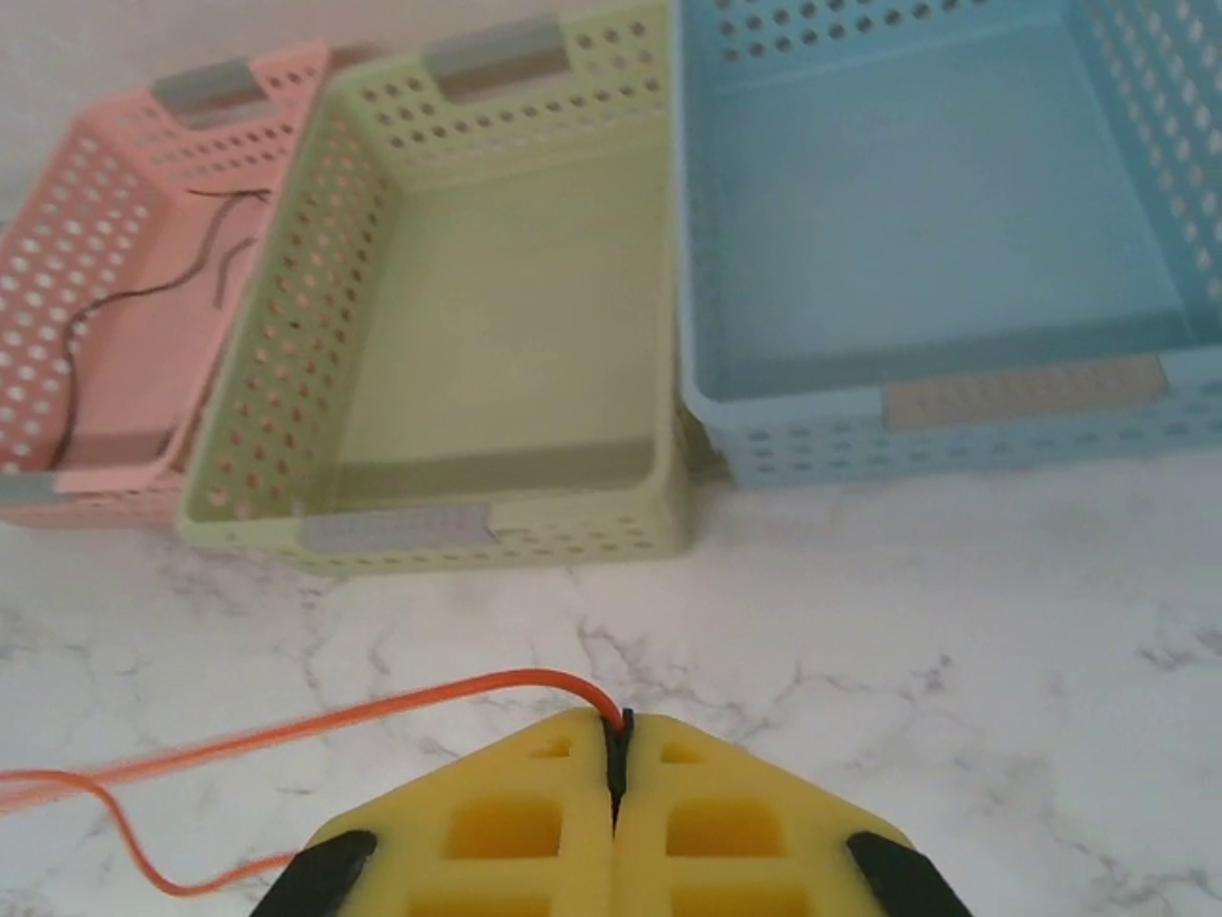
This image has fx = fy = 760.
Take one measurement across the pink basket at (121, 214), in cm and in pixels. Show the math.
Real size: about 29.7 cm
Edge pixels: (34, 527), (192, 72)
Size in the image = sqrt((192 - 34)^2 + (527 - 72)^2) = 482 px
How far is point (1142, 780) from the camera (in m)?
0.246
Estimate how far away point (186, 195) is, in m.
0.552
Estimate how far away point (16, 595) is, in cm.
43.2
